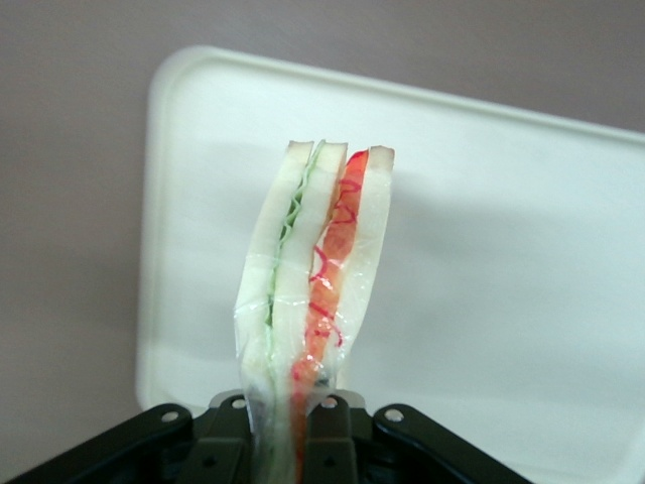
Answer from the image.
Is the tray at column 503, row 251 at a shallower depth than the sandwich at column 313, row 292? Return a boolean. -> False
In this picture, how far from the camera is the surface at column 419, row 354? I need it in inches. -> Approx. 10.8 inches.
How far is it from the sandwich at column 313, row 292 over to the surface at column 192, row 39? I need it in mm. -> Approx. 177 millimeters.
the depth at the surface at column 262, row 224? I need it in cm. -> Approx. 14.0 centimeters.
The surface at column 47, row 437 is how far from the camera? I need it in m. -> Approx. 0.308 meters.
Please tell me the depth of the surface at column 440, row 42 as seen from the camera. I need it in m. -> Approx. 0.215 meters.
